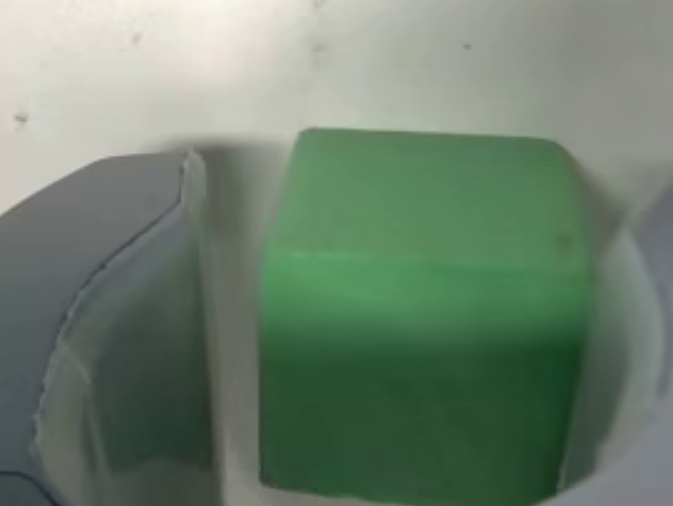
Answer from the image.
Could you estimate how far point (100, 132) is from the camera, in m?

About 0.156 m

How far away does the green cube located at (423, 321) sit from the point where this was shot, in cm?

About 11.3 cm

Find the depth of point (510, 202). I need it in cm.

About 12.8 cm

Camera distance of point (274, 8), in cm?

About 14.4 cm

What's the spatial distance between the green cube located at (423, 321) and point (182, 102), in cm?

About 6.1 cm

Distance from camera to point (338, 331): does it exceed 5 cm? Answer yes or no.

Yes

